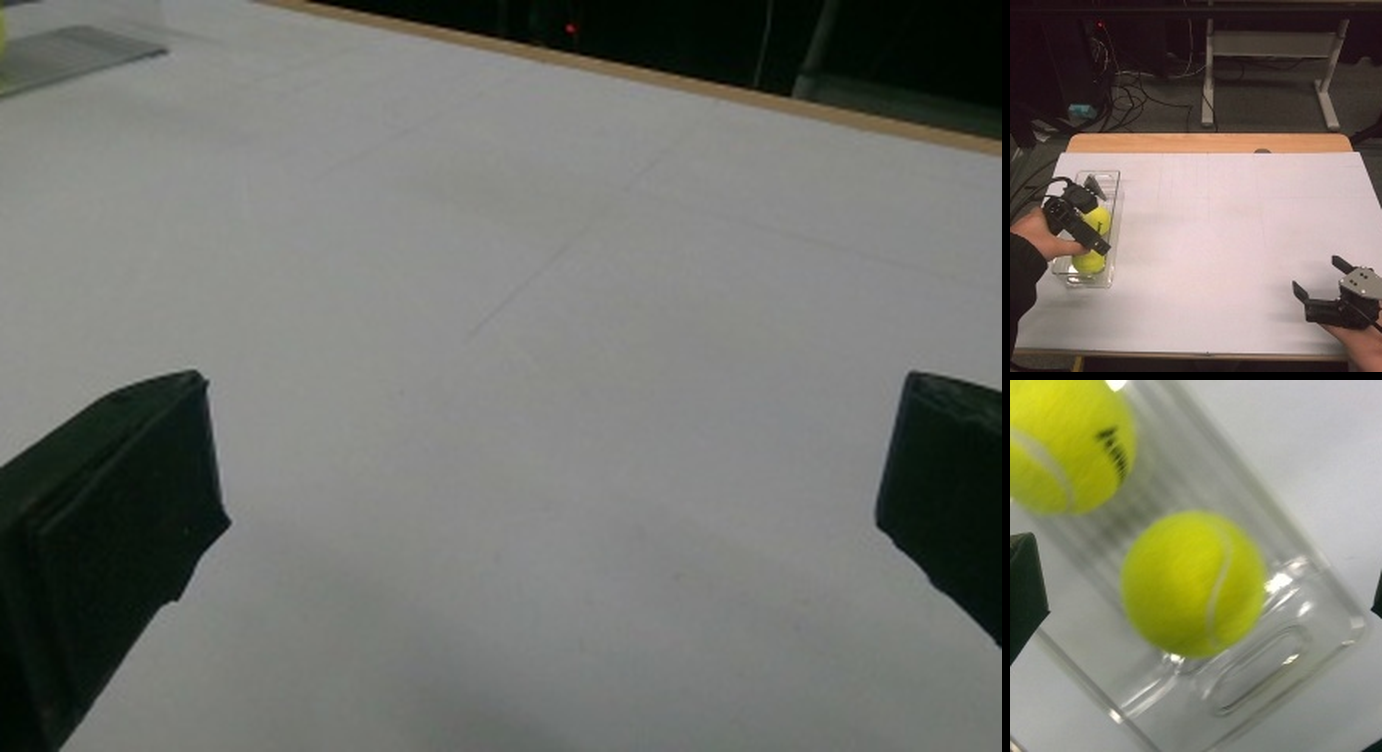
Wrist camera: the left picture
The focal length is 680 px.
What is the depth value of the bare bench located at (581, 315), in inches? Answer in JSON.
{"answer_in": 9.1}
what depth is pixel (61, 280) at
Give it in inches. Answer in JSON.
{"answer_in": 9.2}
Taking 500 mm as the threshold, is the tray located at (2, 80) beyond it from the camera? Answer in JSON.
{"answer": false}
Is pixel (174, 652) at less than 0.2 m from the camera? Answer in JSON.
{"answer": true}
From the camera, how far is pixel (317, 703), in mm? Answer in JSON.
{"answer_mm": 130}
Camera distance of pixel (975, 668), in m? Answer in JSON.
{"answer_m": 0.143}
